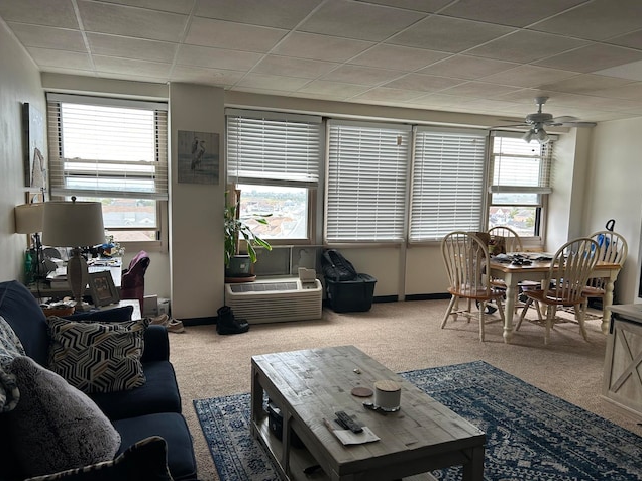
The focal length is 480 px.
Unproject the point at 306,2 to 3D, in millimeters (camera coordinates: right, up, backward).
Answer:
(-78, 1267, -2541)

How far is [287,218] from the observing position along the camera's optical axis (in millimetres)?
5563

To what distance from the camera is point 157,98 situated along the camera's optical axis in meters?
4.70

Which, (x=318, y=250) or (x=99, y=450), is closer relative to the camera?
(x=99, y=450)

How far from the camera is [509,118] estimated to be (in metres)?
6.09

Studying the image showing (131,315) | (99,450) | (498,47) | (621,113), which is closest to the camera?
(99,450)

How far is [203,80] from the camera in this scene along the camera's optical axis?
438 cm

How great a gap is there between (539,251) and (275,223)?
12.5 feet

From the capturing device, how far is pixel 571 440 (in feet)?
8.84

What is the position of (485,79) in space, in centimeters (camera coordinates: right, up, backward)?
(140, 138, -409)

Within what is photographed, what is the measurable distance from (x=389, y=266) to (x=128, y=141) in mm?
3325

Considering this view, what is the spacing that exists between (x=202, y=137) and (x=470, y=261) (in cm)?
284

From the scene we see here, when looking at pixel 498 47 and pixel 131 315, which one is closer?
pixel 131 315

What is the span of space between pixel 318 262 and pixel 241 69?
2524 millimetres

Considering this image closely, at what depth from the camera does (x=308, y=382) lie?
7.49 ft

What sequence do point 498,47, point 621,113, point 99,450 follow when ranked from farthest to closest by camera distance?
point 621,113 → point 498,47 → point 99,450

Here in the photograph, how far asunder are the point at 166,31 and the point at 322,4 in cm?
110

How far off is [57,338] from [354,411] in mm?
1360

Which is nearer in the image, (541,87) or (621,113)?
(541,87)

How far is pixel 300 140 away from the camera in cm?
543

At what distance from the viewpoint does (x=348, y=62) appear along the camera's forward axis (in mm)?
3662

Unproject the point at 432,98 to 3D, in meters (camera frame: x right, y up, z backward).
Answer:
(1.16, 1.48, -4.98)

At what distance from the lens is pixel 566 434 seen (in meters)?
2.76
